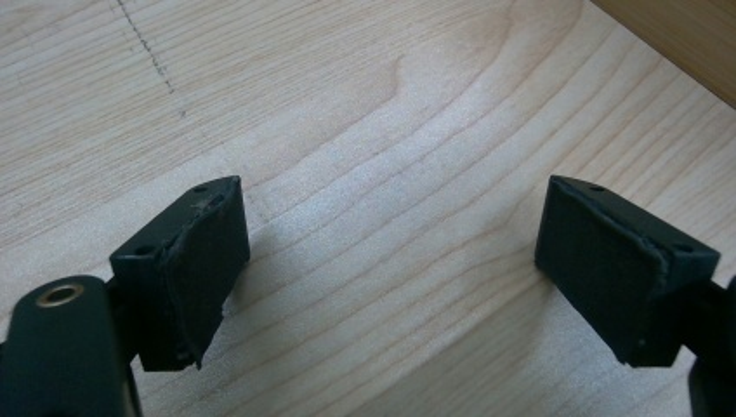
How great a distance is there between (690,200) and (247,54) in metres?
0.145

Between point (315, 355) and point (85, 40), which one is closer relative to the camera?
point (315, 355)

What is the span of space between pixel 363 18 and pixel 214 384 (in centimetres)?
12.6

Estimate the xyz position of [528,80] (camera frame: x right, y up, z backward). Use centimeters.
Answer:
(5.5, 4.3, -12.6)

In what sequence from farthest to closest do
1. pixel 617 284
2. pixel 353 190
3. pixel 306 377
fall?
1. pixel 353 190
2. pixel 306 377
3. pixel 617 284

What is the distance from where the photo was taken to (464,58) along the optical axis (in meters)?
0.129

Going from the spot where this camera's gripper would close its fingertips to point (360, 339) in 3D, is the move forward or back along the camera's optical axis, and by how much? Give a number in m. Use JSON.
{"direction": "back", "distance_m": 0.022}

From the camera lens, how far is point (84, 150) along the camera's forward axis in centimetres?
11.2

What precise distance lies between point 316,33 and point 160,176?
0.236ft

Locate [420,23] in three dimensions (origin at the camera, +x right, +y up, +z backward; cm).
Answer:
(2.0, 6.7, -13.6)

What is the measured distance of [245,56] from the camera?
0.128 meters

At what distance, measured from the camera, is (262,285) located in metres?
0.096

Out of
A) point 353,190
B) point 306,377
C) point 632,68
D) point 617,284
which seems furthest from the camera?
point 632,68

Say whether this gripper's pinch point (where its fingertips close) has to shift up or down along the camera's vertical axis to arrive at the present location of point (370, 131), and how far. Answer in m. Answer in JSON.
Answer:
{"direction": "up", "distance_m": 0.030}

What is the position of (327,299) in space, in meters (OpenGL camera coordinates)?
(-0.010, -0.023, -0.095)

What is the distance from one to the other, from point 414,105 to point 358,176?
0.032 m

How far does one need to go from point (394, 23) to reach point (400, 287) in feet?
0.315

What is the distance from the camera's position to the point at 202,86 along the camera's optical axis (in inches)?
4.83

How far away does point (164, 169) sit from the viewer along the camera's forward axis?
10.9 cm

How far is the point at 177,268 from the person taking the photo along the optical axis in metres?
0.062

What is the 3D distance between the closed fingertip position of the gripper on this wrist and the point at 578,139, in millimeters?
62

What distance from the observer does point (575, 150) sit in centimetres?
11.4

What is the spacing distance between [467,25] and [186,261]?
0.124 meters

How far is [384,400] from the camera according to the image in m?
0.085

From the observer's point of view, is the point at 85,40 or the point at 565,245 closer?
the point at 565,245

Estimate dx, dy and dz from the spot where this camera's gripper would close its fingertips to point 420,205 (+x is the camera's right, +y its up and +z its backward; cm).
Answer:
(0.5, 0.7, 0.7)

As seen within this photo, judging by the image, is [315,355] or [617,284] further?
[315,355]
